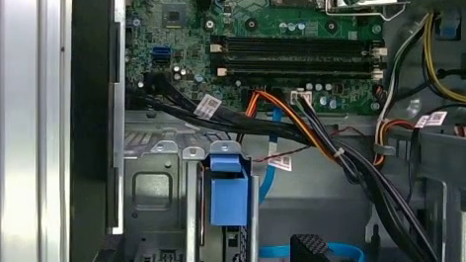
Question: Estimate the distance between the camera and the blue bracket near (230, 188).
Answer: ~8.7 inches

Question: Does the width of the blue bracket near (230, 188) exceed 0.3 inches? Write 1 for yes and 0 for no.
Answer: 1

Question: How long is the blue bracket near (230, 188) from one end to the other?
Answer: ~1.5 inches

